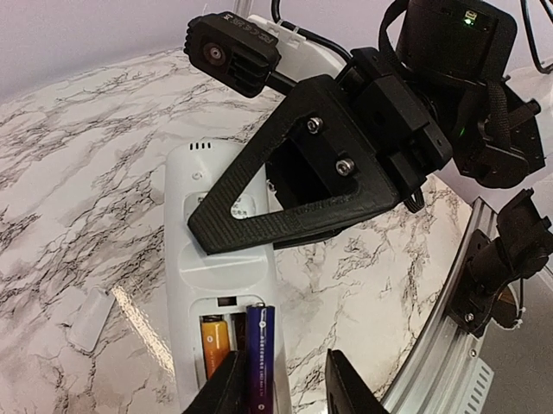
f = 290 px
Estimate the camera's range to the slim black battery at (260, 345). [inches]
By my estimate, the slim black battery at (260, 345) is 3.5 inches from the camera.
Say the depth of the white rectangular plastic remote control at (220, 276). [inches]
The white rectangular plastic remote control at (220, 276) is at a depth of 4.0 inches.
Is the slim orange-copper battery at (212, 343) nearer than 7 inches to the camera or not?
yes
